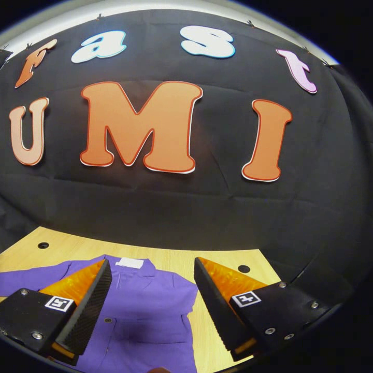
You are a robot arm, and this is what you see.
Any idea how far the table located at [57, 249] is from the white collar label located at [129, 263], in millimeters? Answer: roughly 321 millimeters
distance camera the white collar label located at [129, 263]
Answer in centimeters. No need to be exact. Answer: roughly 50 centimeters
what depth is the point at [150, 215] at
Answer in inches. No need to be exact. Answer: roughly 23 inches
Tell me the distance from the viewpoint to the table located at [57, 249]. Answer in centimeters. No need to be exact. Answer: roughly 48 centimeters
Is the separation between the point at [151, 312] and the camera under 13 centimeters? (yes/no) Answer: no
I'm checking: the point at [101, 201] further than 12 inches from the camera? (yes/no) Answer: yes
